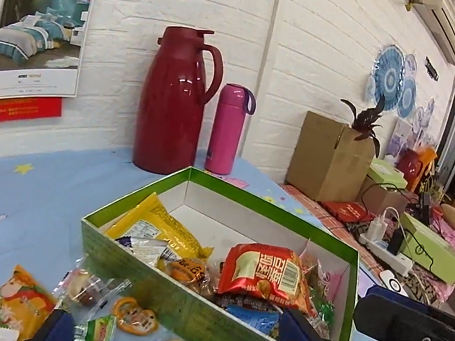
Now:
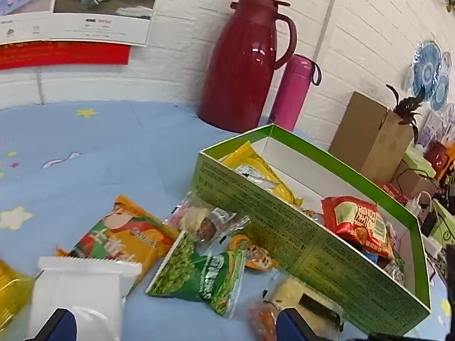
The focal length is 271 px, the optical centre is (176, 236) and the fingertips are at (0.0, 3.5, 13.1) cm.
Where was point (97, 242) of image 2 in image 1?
out of view
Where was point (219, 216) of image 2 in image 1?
[92, 284]
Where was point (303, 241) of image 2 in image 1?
[179, 305]
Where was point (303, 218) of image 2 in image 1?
[171, 285]
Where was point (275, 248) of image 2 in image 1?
[160, 309]
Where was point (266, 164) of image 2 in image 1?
[166, 217]
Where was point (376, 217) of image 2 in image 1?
[287, 265]
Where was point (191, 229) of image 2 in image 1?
[71, 296]
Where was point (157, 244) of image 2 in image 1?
[39, 311]
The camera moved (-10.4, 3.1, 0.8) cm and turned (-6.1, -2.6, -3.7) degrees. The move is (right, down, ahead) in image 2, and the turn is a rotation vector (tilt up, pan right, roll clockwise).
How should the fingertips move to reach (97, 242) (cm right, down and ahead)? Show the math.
In image 1: out of view, so can't triangulate
Depth: about 21.4 cm
Right of the camera: about -6.4 cm
Down from the camera: about 0.5 cm
Offset = (right, down, depth) - fingertips = (-6.4, 0.5, 21.4) - (0.0, 3.5, 13.1) = (-6.4, -3.0, 8.3) cm
Is that point where the fingertips would close? no
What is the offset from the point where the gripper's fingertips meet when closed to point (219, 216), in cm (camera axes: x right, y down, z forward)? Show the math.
In image 1: (92, 284)
Lens distortion: small
With the camera's turn undone = (92, 284) rotated by (6.1, 2.6, 3.7) degrees = (104, 249)
Parallax in x = 104 - 219 = -115 px
Pixels from centre = 104 - 176 = -72 px
Depth = (focal length * move right - pixels from centre * move ahead) / parallax = (271 * (-10.4) - (-72) * 0.8) / (-115) = (-2818.4 - (-57.6)) / (-115) = -2760.8 / (-115) = 24.0 cm
Right of the camera = (x - centre x) * depth / focal length = (219 - 176) * 24.0 / 271 = 3.8 cm
Down from the camera = (y - centre y) * depth / focal length = (216 - 236) * 24.0 / 271 = -1.8 cm
Offset = (right, down, depth) - fingertips = (3.8, -1.8, 24.0) - (0.0, 3.5, 13.1) = (3.8, -5.3, 10.9) cm
Is that point where the fingertips would close? no
